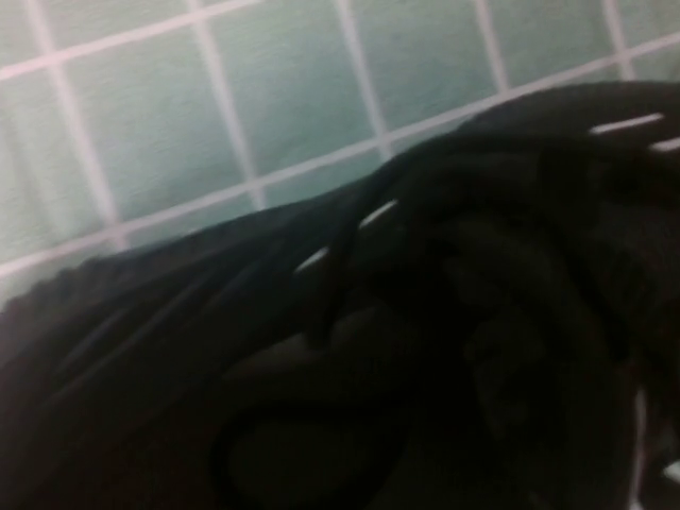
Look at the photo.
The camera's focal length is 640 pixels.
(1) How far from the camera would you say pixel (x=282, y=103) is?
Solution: 7.6 in
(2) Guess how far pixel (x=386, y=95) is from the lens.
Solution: 7.8 in
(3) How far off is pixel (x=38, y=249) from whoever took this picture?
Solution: 7.4 in
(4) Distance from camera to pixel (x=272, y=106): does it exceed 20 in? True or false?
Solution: false
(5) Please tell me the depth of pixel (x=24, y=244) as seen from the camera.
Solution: 7.4 in
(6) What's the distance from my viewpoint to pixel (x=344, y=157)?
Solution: 7.8 in
